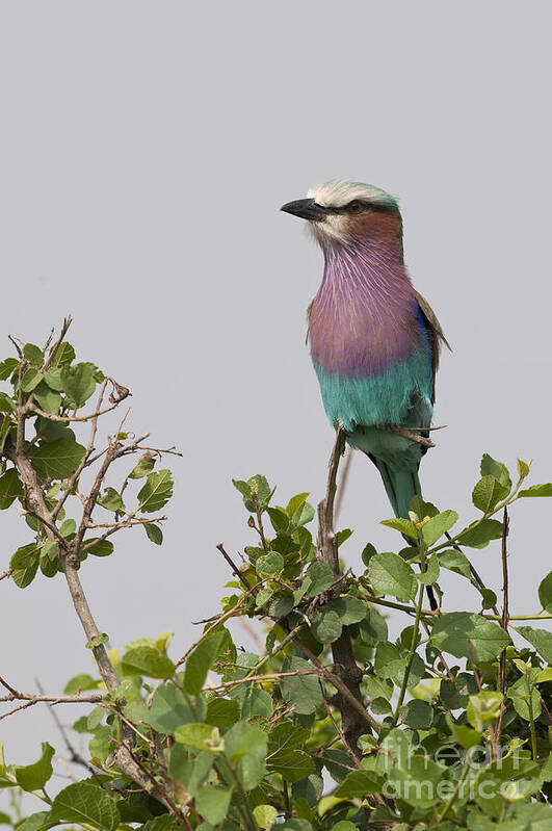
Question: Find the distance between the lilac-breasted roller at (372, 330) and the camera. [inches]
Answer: ~41.7 inches

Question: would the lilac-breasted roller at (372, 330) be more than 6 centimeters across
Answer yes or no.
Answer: yes

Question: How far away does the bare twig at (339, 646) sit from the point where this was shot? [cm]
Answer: ~82.5 centimeters

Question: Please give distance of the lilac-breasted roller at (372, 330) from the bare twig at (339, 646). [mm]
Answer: ~304 millimeters

